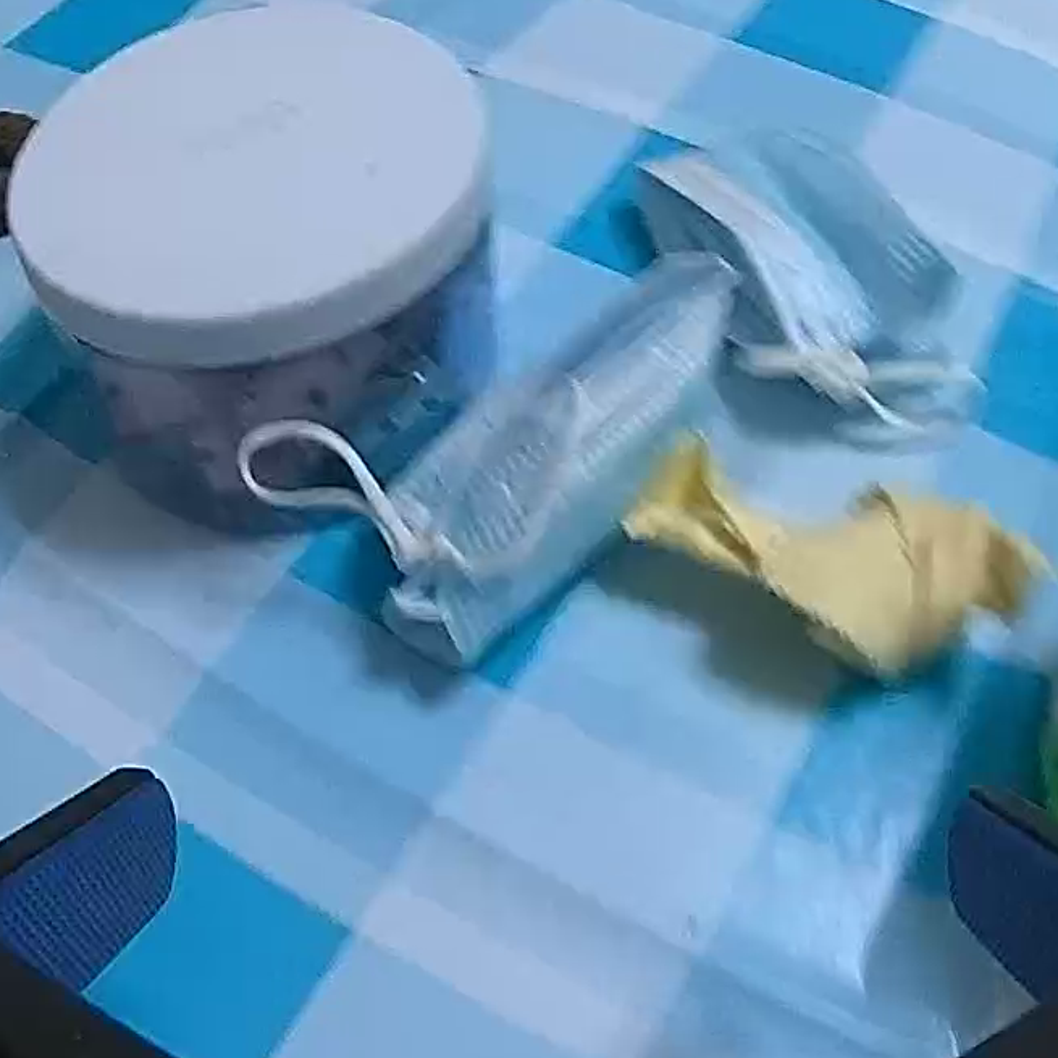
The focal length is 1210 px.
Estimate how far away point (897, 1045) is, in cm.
20.1
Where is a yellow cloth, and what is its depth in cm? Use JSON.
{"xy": [890, 579], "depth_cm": 22.7}
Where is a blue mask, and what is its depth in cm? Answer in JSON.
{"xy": [845, 288], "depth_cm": 26.6}
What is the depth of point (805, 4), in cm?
38.0
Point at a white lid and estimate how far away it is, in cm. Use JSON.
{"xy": [252, 186], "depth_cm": 21.9}
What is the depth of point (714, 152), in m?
0.30
